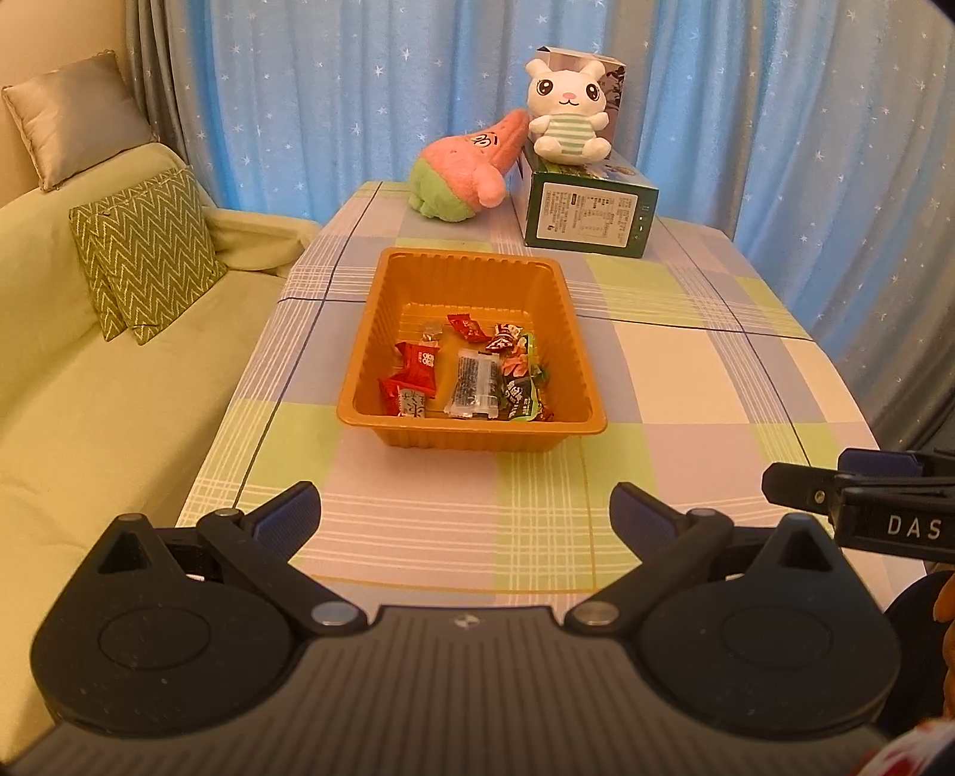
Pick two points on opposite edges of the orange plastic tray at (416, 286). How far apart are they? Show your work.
Physical size: about 21.2 cm
Opposite edges: (354, 345), (587, 358)
Size in the image = sqrt((587 - 354)^2 + (358 - 345)^2) = 233 px
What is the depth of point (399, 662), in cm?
5.0
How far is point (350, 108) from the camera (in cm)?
96.7
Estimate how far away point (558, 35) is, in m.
0.731
